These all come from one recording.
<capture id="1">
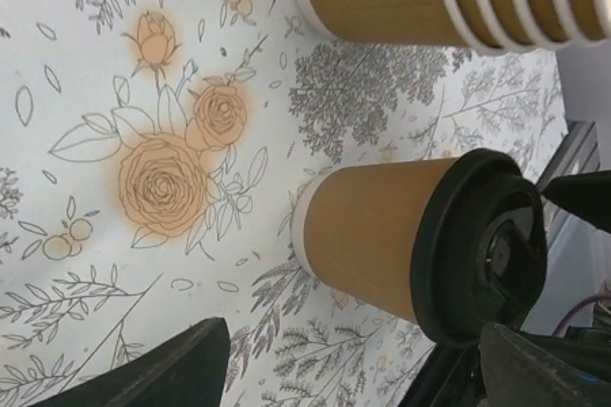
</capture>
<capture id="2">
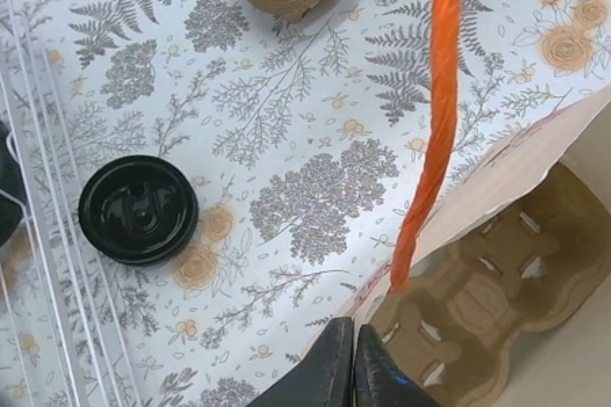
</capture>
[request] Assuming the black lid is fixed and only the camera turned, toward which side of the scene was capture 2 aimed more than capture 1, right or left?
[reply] Right.
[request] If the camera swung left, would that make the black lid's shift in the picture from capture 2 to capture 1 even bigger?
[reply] Yes.
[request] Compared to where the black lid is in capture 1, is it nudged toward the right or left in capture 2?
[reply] Left.
